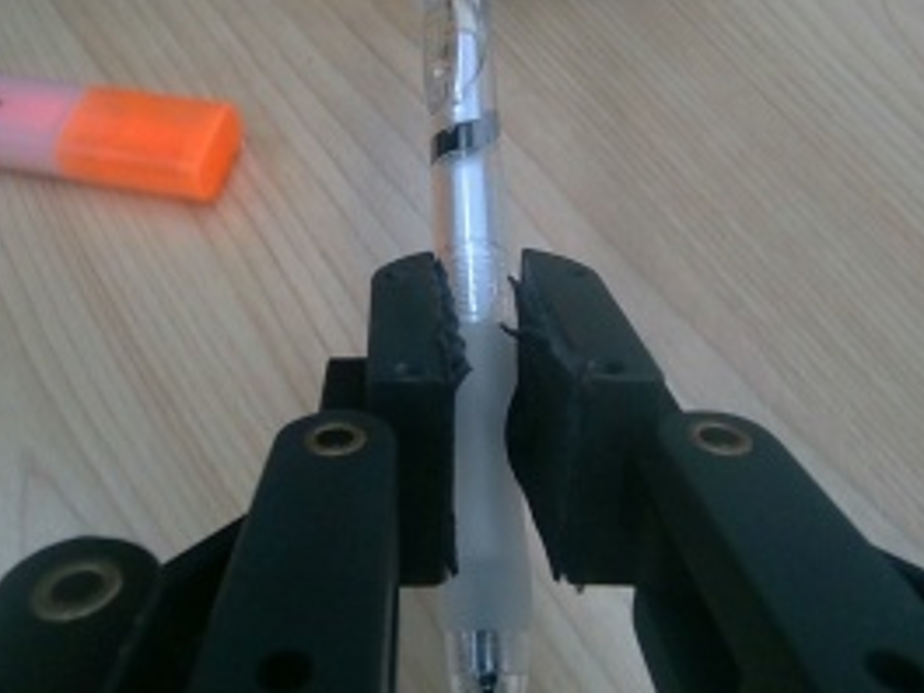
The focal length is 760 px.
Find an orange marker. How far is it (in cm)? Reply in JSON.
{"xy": [131, 141], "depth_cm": 18.0}
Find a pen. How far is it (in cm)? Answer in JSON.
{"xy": [488, 593], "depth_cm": 8.6}
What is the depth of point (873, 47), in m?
0.188
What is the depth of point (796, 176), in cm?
17.2
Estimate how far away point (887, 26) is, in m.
0.190
